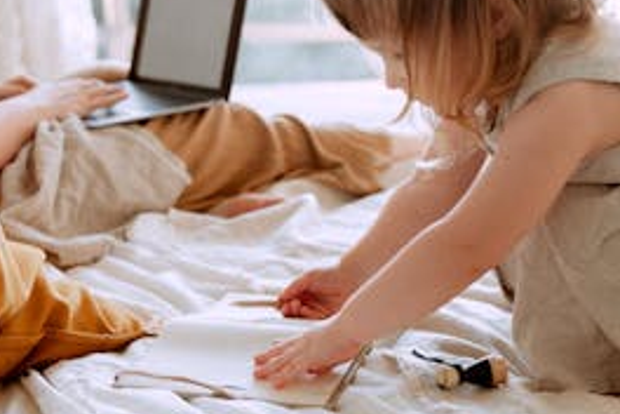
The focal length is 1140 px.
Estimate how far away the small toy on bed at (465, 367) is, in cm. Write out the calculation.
Opposite edges: (412, 355), (507, 364)
Actual size ~ 7.8 cm
Size in pixels = sqrt((507 - 412)**2 + (364 - 355)**2) = 95 px
Depth = focal length * actual size / size in pixels = 1140 * 7.8 / 95 = 93.6 cm
